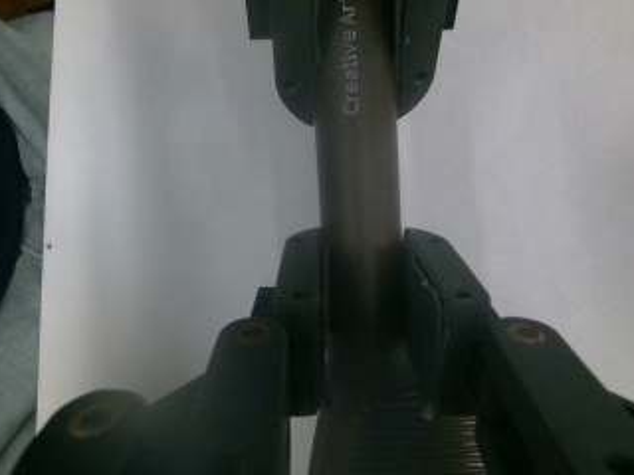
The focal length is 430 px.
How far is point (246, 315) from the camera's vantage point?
0.508ft

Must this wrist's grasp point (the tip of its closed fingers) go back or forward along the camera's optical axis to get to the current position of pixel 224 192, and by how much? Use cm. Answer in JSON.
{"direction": "forward", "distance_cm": 4.6}

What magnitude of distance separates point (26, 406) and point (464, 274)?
27.1cm

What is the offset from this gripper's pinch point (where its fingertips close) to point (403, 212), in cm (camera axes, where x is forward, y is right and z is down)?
(4.4, 2.1, -1.5)

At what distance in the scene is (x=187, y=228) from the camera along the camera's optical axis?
0.519ft

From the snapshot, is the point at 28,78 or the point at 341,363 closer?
the point at 341,363

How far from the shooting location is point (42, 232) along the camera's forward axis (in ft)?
0.85

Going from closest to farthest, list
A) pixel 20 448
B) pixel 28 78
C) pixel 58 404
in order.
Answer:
pixel 58 404 < pixel 20 448 < pixel 28 78

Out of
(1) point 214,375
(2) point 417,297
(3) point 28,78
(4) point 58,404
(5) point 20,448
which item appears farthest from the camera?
(3) point 28,78

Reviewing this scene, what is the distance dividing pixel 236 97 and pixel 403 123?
63mm

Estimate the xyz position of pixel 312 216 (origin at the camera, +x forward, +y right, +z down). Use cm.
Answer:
(15.7, -0.2, -0.8)

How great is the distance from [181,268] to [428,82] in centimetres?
11.0

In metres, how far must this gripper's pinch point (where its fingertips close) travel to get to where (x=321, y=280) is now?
0.04

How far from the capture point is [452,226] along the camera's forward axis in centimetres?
15.6

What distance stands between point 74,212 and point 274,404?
5.55 inches

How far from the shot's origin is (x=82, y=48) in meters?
0.17

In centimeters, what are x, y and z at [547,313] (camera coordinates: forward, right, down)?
(15.2, 8.3, 2.7)

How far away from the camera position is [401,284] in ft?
0.27

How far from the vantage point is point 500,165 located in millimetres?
157

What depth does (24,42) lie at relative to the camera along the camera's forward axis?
0.945 ft

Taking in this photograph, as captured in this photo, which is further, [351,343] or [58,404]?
[58,404]

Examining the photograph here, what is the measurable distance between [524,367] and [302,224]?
10.9 centimetres

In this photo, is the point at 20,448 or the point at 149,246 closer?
the point at 149,246

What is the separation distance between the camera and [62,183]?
0.526 feet

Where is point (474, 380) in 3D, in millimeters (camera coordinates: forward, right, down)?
(67, 25, 23)

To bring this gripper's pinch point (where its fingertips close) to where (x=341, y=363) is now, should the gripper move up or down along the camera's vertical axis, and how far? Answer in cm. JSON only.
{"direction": "down", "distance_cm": 1.8}

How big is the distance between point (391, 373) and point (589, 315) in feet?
0.36
